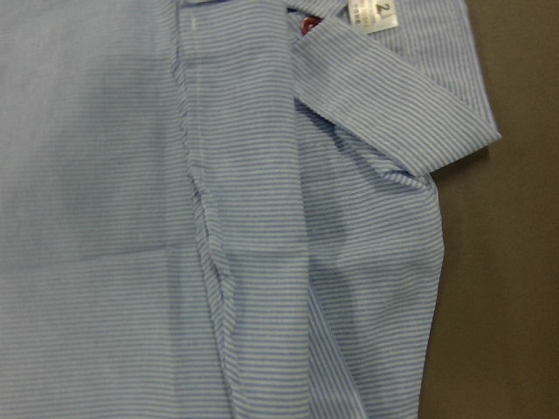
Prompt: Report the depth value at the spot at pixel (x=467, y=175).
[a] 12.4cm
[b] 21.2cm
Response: b

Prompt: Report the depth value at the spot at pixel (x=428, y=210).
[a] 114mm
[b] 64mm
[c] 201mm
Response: c

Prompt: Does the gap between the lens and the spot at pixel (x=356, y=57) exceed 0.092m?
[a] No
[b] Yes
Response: b

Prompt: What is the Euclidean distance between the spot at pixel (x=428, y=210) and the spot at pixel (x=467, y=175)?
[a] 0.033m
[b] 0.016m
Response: a

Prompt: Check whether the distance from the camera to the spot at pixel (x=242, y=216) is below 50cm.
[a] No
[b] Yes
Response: b

